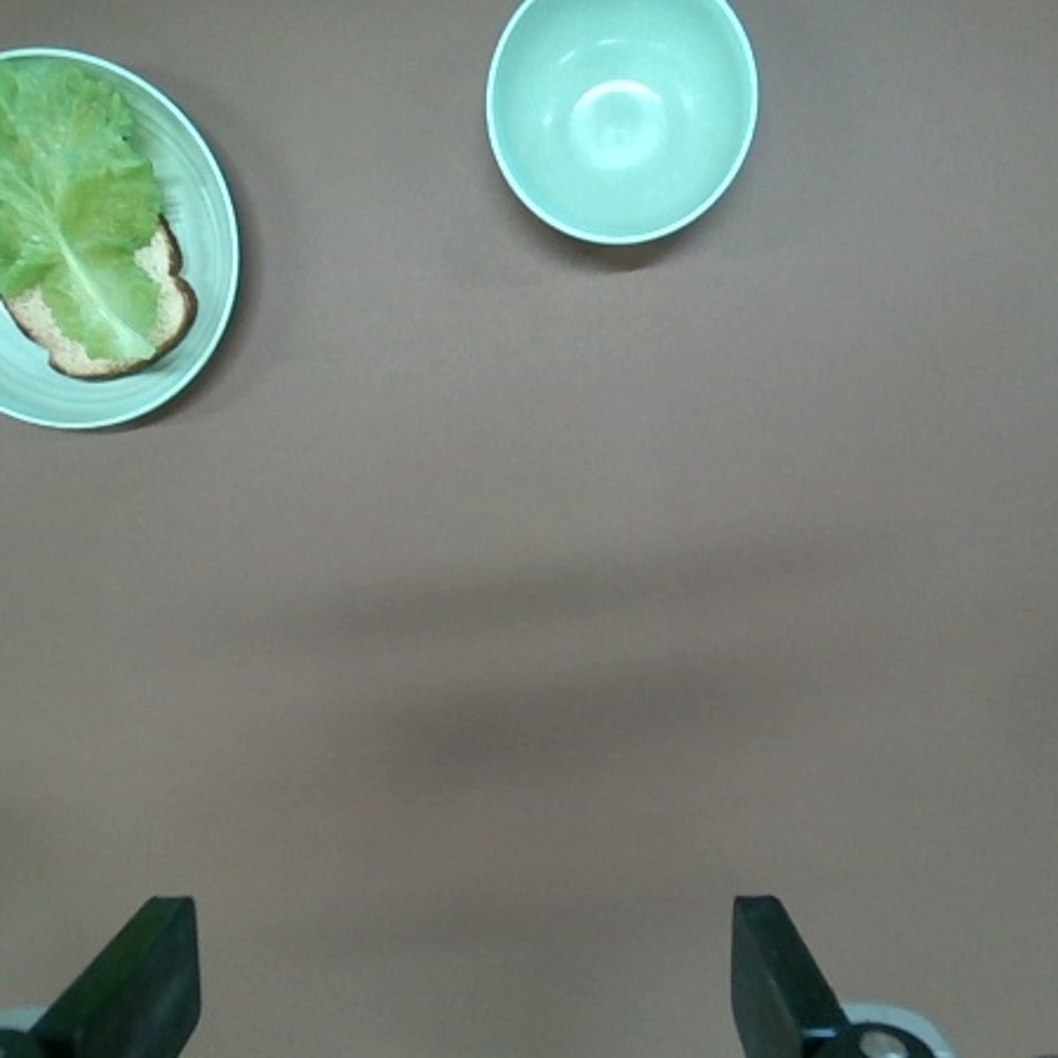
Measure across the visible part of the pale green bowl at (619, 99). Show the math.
Actual size ≈ 13.6 cm
Edges: (487, 122), (755, 122)
Size in the image = 755 - 487 = 268 px
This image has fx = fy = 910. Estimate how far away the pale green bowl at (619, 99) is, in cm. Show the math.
Distance = focal length · actual size / size in the image = 910 · 13.6 / 268 = 46.2 cm
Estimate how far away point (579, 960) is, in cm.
60.6
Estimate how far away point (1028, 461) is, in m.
0.535
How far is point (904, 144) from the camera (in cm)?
50.1
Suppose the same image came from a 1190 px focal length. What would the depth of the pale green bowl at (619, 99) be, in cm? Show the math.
Distance = focal length · actual size / size in the image = 1190 · 13.6 / 268 = 60.4 cm
